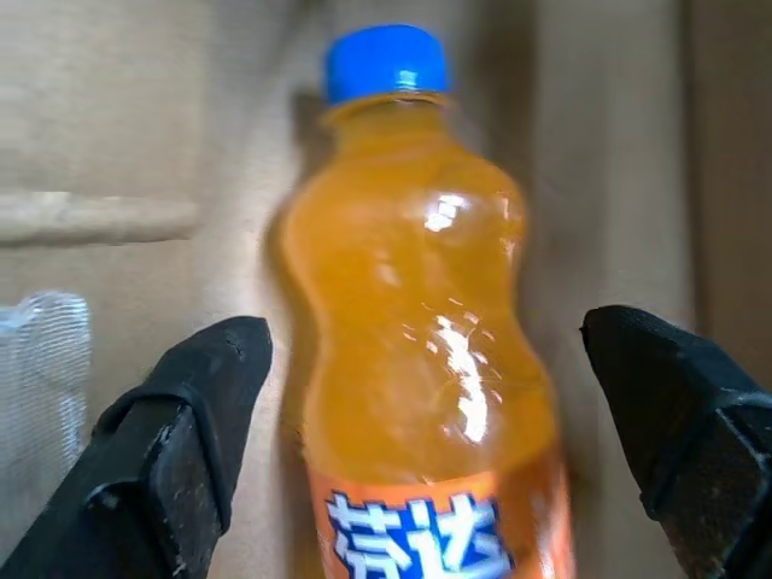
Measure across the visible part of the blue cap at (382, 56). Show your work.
Real size: about 1.6 cm
Endpoints: (379, 25), (387, 93)
Size in the image = sqrt((387 - 379)^2 + (93 - 25)^2) = 68 px
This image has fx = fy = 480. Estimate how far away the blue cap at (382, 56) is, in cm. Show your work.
Distance from the camera = focal length * real size / size in the image = 480 * 1.6 / 68 = 11.3 cm
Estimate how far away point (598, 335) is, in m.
0.096
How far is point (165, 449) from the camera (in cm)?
6.0
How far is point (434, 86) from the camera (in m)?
0.107
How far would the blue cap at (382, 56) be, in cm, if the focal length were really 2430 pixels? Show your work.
Distance from the camera = focal length * real size / size in the image = 2430 * 1.6 / 68 = 57.2 cm
